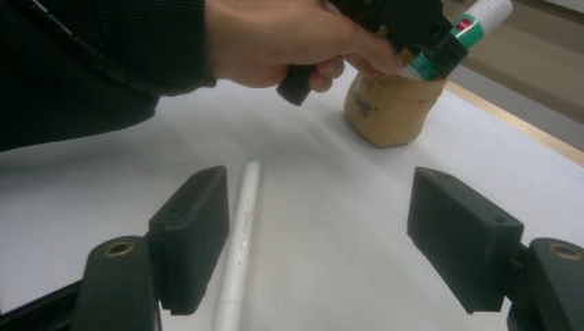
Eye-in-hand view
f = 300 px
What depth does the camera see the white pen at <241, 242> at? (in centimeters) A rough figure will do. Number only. 18
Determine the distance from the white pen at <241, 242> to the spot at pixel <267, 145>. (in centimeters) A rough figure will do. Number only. 11
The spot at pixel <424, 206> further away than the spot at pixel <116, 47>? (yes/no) No.
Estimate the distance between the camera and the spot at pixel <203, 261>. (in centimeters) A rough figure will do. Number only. 8
